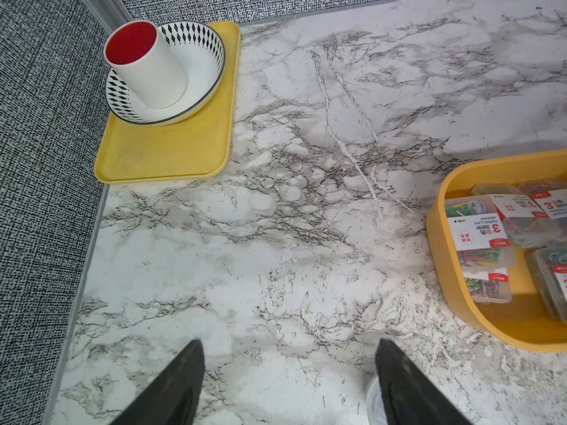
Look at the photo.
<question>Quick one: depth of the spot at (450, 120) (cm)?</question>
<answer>32.4 centimetres</answer>
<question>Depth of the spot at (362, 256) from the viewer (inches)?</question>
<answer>11.2 inches</answer>
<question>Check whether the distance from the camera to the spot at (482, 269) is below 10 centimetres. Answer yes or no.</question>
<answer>No</answer>
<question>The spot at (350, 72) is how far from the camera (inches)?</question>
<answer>14.8 inches</answer>
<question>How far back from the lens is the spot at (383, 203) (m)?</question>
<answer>0.301 metres</answer>
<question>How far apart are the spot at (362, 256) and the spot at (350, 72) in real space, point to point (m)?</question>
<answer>0.272 metres</answer>
